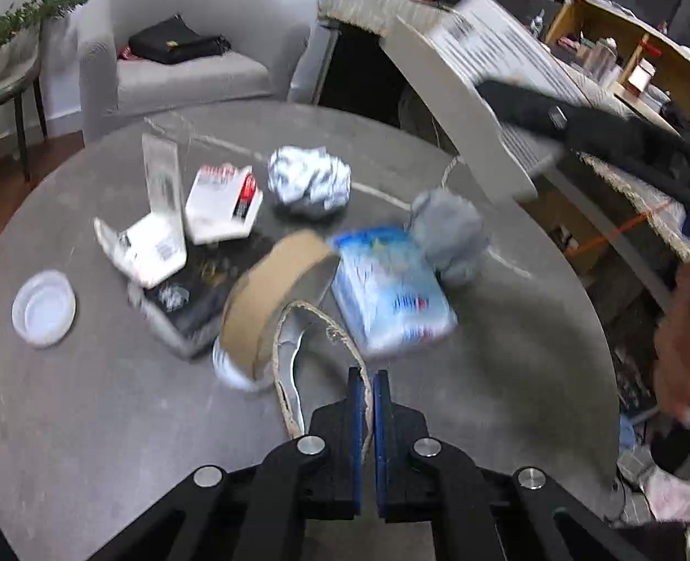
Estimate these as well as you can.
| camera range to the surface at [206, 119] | 29 centimetres |
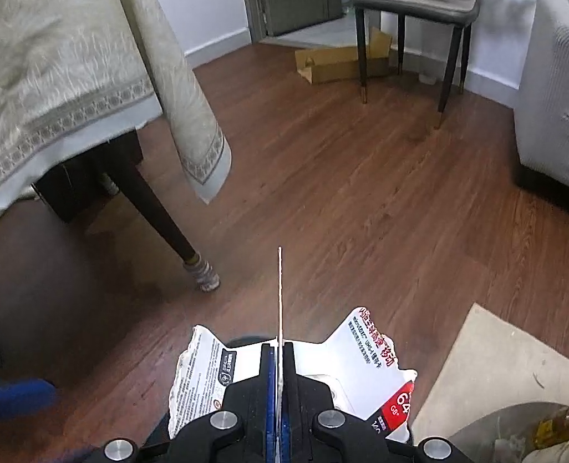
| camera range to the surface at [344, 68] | 135 centimetres |
